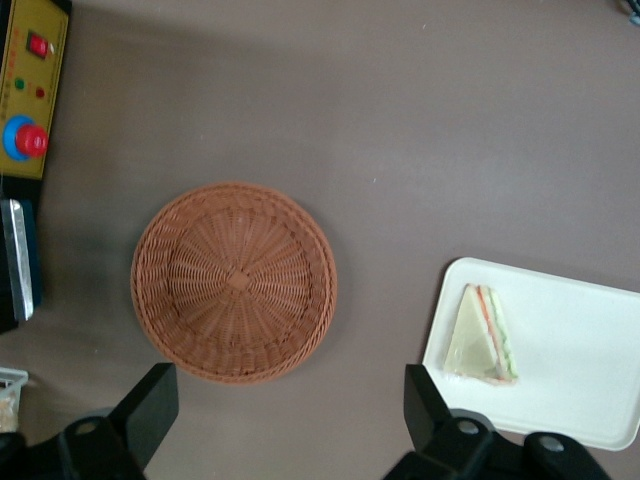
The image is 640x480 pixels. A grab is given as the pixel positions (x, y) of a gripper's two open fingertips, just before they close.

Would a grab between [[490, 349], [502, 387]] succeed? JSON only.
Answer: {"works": true}

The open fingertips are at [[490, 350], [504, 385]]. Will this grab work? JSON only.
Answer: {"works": true}

